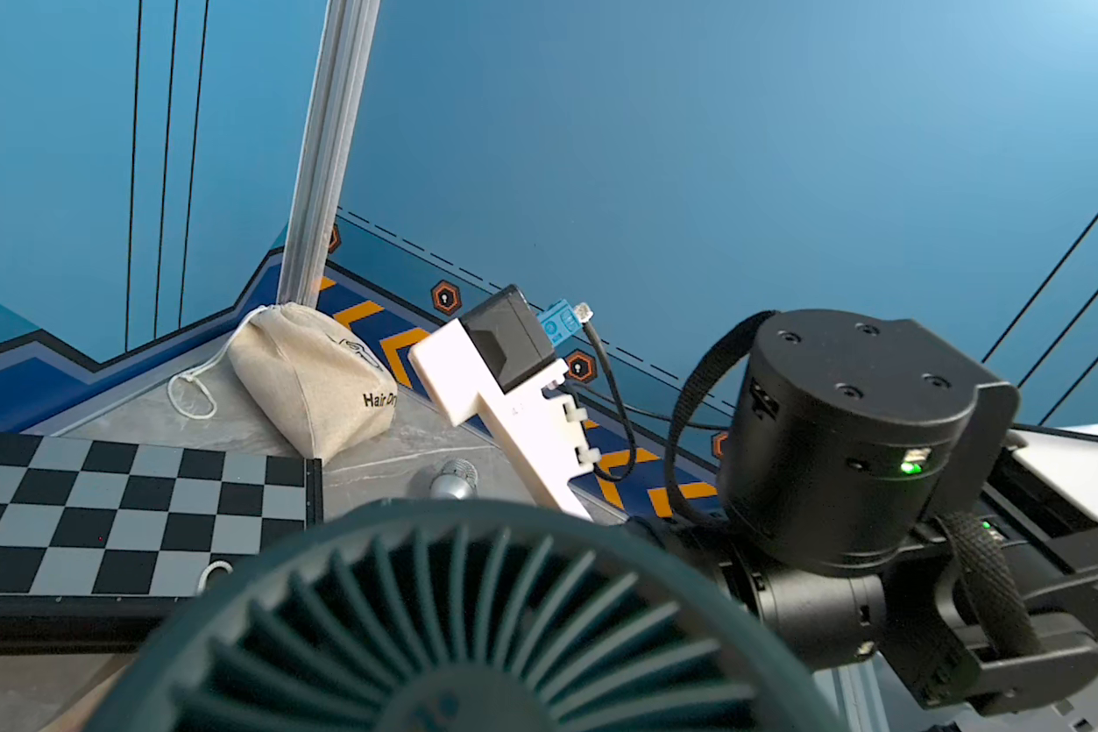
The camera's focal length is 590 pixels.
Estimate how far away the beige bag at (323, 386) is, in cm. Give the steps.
Physical span ~ 20.6 cm
Opposite edges: (220, 353), (394, 410)
Span in pixels = sqrt((394 - 220)**2 + (410 - 353)**2) = 183 px
Depth = focal length * physical span / span in pixels = 590 * 20.6 / 183 = 66.4 cm
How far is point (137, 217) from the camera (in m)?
0.579
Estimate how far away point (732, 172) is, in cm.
61.6
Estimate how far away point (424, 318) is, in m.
0.821
